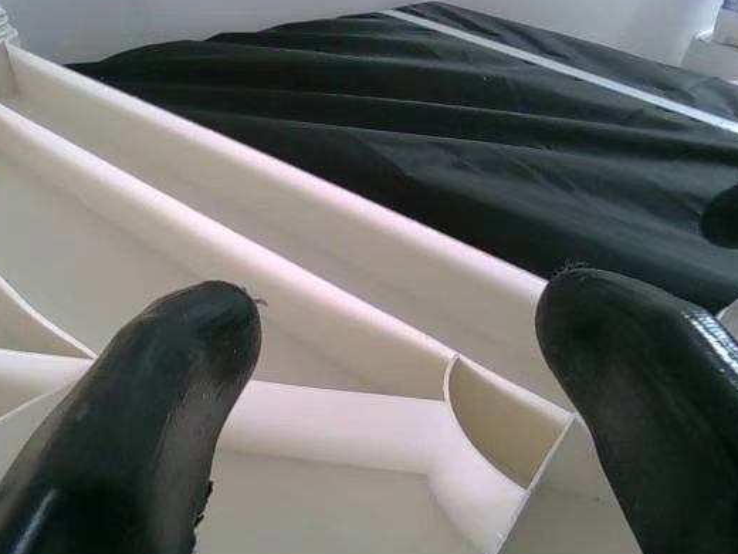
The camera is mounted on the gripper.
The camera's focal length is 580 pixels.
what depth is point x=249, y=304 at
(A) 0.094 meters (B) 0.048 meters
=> (A) 0.094 meters
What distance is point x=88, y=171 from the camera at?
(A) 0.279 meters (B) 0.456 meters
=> (A) 0.279 meters
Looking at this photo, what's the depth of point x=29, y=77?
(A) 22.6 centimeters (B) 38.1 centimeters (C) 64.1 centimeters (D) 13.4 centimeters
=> (B) 38.1 centimeters
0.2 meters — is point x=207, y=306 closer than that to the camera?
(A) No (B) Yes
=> (B) Yes
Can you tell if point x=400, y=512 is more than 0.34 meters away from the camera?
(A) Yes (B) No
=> (B) No
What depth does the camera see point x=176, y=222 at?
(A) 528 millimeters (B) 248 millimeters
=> (B) 248 millimeters
